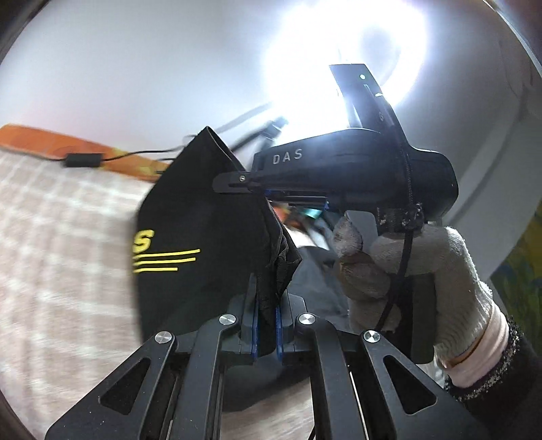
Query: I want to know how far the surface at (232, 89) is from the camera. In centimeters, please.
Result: ~24.4 centimeters.
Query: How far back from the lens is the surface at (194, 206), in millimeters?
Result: ~142 millimeters.
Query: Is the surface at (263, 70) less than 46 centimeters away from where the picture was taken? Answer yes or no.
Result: Yes.
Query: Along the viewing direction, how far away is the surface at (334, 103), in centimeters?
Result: ~28.5 centimeters.
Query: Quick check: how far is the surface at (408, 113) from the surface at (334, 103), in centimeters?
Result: ~24.1 centimeters.
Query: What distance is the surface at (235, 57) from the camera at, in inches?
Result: ~8.1 inches.
